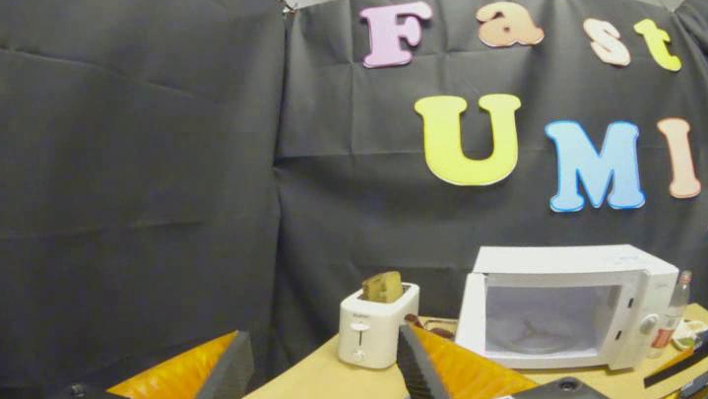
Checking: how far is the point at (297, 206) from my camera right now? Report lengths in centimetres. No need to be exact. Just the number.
108
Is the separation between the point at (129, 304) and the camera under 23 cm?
No
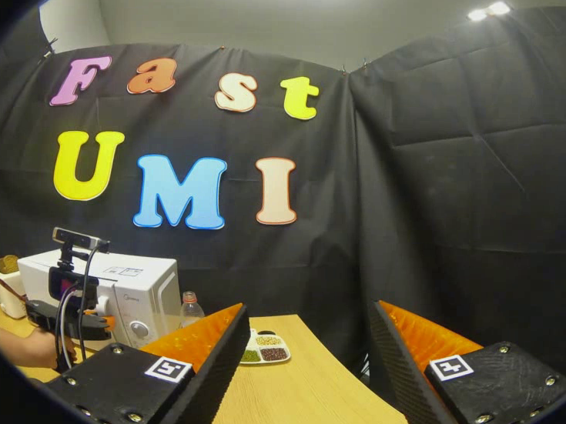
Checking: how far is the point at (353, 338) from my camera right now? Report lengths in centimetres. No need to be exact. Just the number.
96
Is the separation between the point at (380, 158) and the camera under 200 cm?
Yes
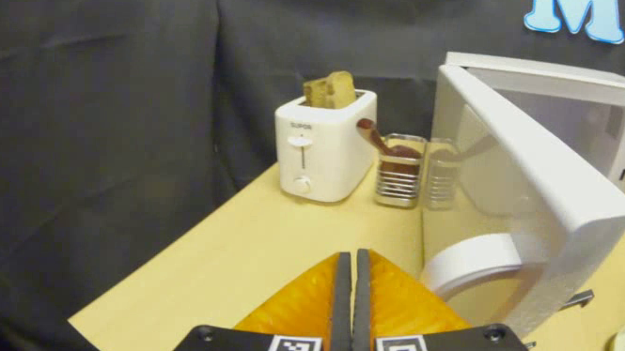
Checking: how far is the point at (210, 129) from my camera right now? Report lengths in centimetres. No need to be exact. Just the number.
87
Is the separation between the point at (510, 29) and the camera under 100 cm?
Yes
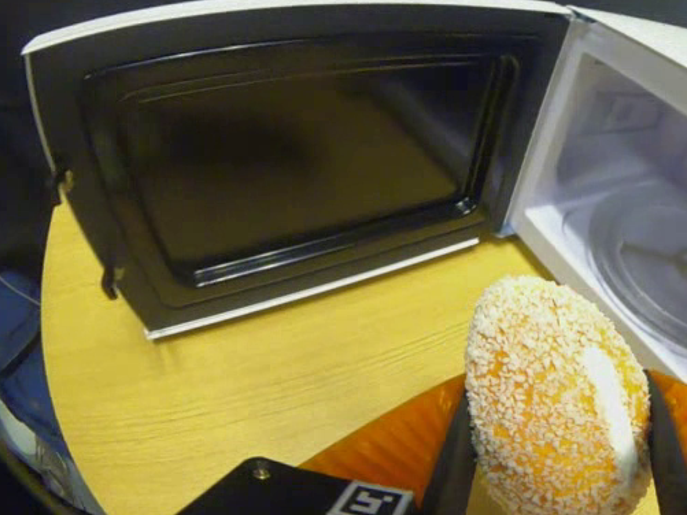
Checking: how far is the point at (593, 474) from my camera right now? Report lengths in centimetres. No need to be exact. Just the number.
9
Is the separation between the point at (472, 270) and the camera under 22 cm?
No
